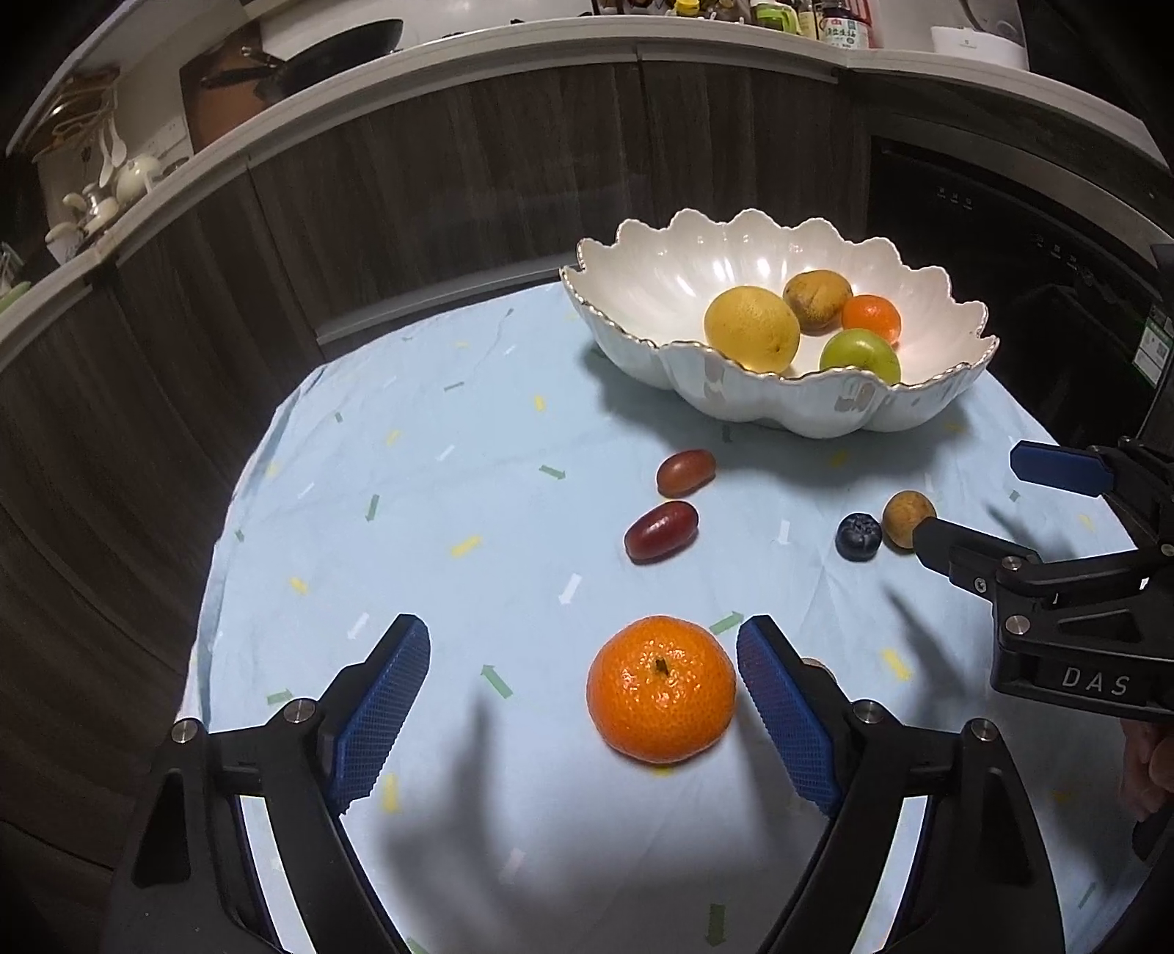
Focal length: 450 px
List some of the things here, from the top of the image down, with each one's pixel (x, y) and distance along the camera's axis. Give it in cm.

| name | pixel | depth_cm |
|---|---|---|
| white scalloped bowl | [644, 296] | 31.6 |
| brownish yellow fruit | [817, 298] | 26.8 |
| small orange fruit | [874, 313] | 24.2 |
| yellow lemon | [753, 326] | 21.5 |
| blueberry | [858, 536] | 16.7 |
| small orange fruit | [661, 690] | 11.7 |

